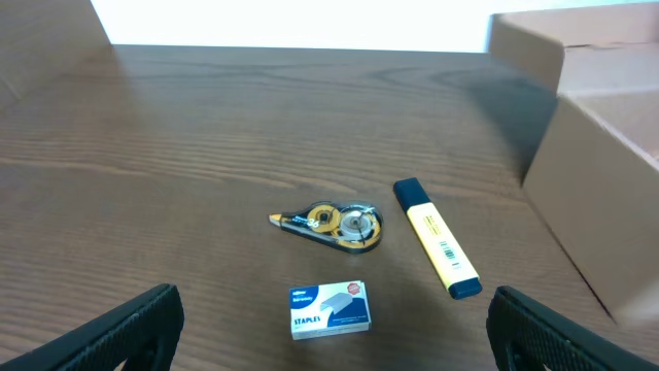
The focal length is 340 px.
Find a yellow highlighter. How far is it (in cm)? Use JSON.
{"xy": [458, 276], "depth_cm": 23.9}
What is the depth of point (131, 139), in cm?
40.1
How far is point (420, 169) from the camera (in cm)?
34.4
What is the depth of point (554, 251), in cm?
26.7
